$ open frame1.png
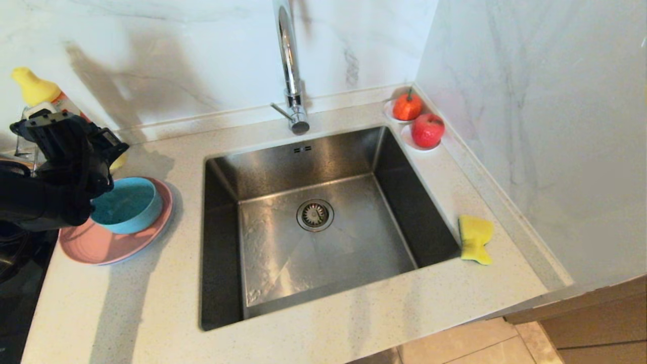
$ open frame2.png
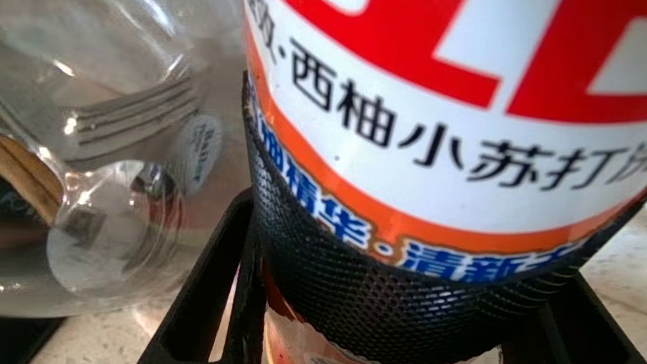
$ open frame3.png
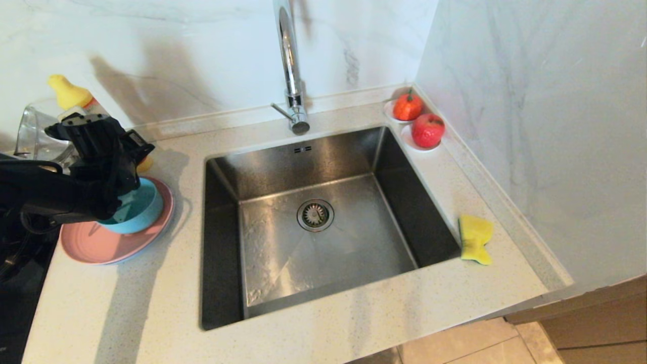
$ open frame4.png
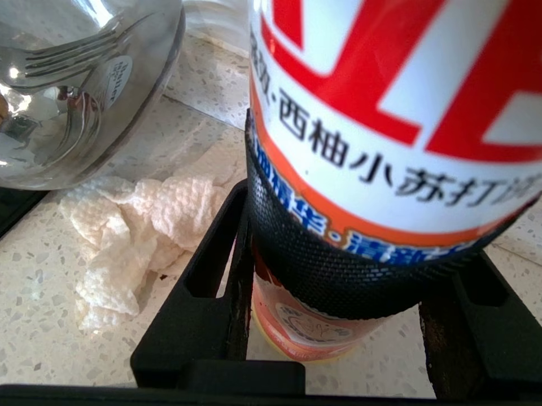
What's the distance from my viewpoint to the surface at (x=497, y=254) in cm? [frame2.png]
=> 6.5cm
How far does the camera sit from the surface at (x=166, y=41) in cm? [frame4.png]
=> 19.1cm
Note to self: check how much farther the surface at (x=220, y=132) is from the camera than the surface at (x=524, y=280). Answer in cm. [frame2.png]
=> 13.1cm
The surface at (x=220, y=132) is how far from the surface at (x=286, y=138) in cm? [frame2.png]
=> 13.9cm
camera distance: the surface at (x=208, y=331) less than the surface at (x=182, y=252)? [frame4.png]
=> Yes
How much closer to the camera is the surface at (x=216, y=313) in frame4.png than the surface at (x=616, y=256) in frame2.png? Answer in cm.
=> 16.5cm
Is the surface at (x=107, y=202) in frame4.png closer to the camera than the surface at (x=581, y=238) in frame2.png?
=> No
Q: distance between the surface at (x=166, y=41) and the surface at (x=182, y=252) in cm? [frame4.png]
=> 10.8cm
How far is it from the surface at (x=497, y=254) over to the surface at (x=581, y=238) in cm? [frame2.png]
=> 1.1cm
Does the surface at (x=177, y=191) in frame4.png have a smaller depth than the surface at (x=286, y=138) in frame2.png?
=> No
